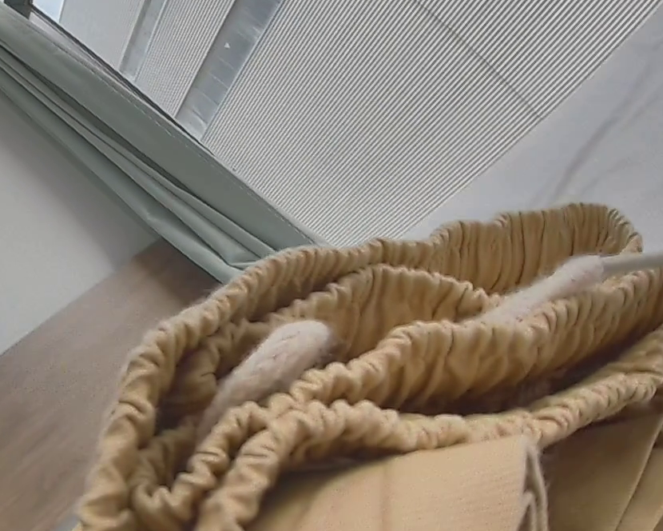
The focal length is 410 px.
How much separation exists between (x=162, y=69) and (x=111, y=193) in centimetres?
45.4

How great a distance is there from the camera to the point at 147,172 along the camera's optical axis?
1.108m

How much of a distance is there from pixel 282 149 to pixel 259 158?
7.7 centimetres

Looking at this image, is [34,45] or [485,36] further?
[34,45]

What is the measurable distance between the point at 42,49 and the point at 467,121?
1263 millimetres

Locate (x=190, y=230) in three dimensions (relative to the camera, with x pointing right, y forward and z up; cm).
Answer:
(-40.1, 115.2, 10.3)

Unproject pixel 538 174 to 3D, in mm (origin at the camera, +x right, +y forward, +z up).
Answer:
(313, 620, 129)

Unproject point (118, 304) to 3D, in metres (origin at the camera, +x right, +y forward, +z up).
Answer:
(-0.574, 1.025, -0.109)

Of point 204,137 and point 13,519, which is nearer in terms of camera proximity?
point 13,519

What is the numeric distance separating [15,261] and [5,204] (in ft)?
0.746

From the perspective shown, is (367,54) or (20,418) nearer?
(20,418)

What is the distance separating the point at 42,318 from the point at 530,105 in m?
1.277

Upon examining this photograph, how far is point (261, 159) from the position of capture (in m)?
1.136

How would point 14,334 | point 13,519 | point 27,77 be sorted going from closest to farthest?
point 13,519
point 14,334
point 27,77

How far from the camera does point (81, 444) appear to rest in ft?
2.494

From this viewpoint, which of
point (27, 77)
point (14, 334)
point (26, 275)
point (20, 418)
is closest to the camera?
point (20, 418)

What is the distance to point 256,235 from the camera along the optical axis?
1.150 m

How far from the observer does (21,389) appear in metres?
0.735

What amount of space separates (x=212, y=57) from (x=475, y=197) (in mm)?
768

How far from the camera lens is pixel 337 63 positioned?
96.6 cm

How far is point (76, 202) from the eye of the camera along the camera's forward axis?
1156 millimetres

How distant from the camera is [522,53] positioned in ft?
2.780

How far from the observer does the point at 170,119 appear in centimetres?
109.9
